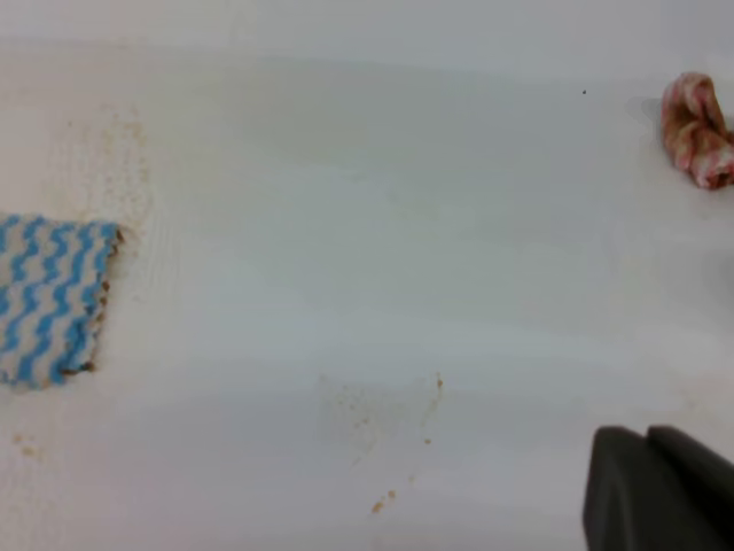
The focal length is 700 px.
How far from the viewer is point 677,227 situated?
17.42 inches

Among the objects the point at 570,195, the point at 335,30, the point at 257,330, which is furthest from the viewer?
the point at 335,30

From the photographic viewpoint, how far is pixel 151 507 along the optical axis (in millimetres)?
257

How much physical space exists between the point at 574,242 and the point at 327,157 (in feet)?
0.525

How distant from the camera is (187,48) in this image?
1.713 ft

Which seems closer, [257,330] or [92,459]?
[92,459]

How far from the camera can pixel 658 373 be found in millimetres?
345

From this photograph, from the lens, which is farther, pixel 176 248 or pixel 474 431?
pixel 176 248

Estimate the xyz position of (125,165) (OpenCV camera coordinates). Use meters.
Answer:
(-0.132, -0.075, 0.406)

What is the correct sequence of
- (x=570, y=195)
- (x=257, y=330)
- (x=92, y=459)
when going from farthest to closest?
1. (x=570, y=195)
2. (x=257, y=330)
3. (x=92, y=459)

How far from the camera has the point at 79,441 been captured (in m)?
0.272

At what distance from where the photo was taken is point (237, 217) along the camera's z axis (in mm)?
387

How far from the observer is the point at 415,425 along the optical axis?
0.300 m

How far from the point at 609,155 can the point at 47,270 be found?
0.376 meters

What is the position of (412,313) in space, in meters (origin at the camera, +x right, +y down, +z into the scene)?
(0.029, 0.009, 0.351)

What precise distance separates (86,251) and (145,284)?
1.24 inches

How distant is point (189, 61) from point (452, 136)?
198 mm

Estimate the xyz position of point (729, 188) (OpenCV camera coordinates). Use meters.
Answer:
(0.259, -0.074, 0.486)

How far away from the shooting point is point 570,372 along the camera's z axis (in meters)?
0.337

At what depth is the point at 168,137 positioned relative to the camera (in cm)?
43.4

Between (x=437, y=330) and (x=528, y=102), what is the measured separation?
0.893 feet

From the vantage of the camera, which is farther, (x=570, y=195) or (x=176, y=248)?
(x=570, y=195)

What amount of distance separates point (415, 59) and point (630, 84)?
0.181m
